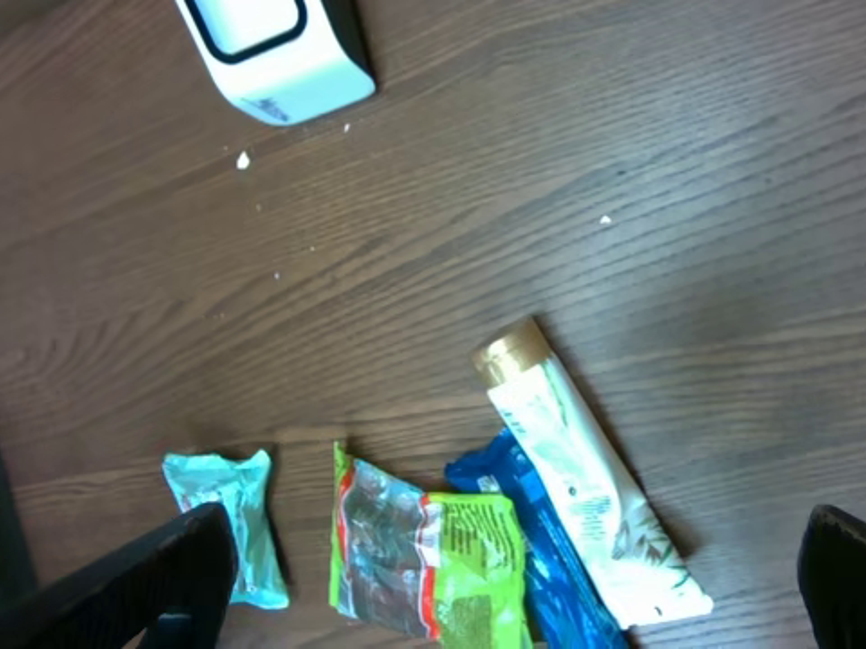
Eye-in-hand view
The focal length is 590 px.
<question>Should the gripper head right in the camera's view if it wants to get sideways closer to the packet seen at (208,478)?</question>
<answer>no</answer>
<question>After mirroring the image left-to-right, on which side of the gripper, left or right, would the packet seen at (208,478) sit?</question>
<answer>right</answer>
